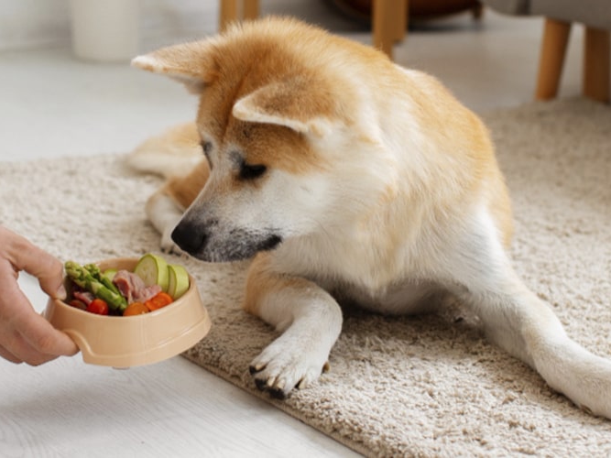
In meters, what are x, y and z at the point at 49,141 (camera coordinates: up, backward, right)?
(0.22, -2.75, -0.64)

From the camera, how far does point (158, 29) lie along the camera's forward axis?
4063 millimetres

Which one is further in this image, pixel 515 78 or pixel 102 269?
pixel 515 78

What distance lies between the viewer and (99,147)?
2706 mm

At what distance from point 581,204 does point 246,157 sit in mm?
1089

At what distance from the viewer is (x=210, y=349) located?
1556mm

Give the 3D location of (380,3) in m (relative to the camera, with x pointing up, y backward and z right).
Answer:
(0.69, -3.39, 0.23)

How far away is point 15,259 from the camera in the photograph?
3.85ft

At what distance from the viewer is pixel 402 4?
12.5ft

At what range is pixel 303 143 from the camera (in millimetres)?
1374

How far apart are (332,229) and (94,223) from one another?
76 centimetres

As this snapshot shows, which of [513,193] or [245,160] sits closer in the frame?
[245,160]

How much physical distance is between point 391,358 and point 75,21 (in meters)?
2.48

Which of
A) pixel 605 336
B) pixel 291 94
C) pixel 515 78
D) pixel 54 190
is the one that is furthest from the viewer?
pixel 515 78

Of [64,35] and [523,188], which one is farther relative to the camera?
[64,35]

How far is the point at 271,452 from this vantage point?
52.3 inches

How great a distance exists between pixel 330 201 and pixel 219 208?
0.14 m

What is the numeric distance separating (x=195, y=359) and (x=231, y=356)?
0.21 feet

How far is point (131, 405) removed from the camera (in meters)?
1.45

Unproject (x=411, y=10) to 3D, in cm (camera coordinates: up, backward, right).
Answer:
(83, -422, 40)

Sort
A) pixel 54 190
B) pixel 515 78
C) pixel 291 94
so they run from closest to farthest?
pixel 291 94 < pixel 54 190 < pixel 515 78

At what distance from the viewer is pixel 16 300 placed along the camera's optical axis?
1.16m

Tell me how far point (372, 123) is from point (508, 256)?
1.92ft
